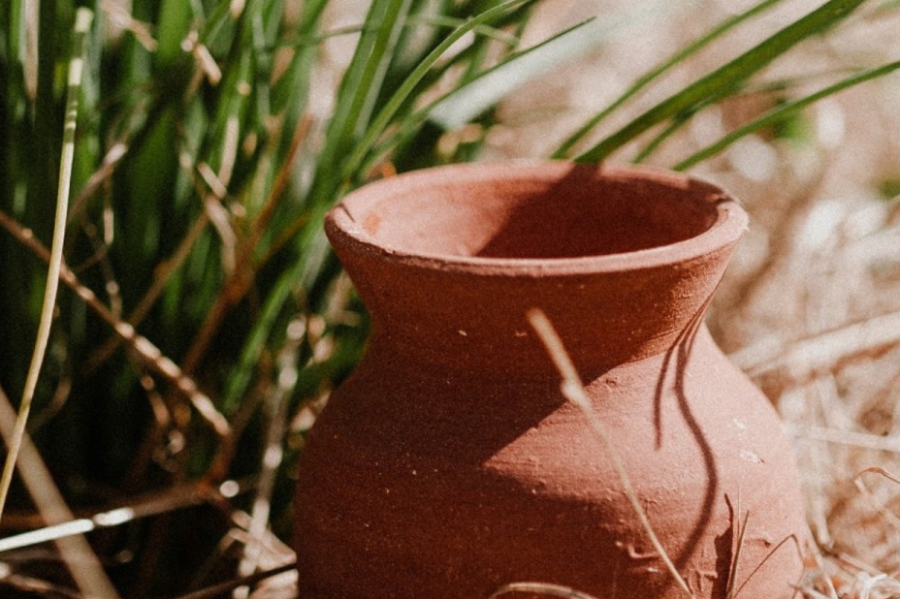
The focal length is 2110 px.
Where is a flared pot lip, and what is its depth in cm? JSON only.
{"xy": [544, 267], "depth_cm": 39.6}
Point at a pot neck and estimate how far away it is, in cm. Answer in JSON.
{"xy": [506, 304], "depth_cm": 40.1}
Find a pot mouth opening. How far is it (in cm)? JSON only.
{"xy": [536, 217], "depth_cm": 46.5}
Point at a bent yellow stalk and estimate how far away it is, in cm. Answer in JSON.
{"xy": [44, 308], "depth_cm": 41.1}
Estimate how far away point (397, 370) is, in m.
0.420
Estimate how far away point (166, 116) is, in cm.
45.4
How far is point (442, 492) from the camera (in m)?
0.402
